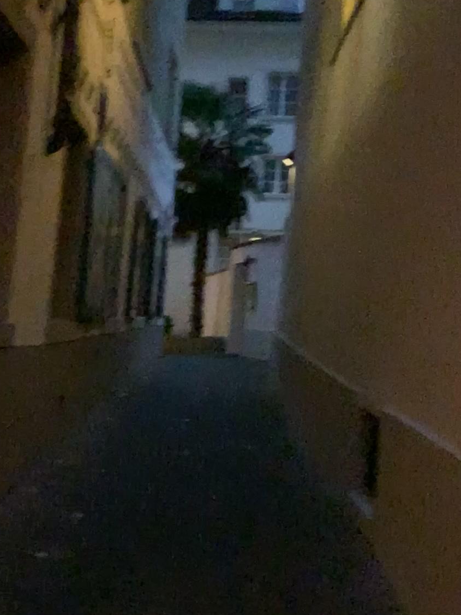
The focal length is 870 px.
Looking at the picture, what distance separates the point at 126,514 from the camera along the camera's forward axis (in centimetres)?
489

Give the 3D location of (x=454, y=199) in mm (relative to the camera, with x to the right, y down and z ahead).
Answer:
(916, -443, 3629)

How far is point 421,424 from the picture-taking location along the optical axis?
12.5 ft

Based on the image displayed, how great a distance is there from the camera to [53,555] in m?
4.08

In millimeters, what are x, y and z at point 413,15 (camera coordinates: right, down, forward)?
(959, -1538, 4666)

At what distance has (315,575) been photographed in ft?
13.3

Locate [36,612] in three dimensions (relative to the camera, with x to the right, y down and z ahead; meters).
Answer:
(-0.78, 1.23, 3.42)

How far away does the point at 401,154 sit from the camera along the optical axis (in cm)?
470

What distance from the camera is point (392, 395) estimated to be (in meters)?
4.45

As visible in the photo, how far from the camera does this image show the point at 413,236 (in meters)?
4.29

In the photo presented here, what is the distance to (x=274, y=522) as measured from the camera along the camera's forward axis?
4.93 m

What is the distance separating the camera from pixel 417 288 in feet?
13.6
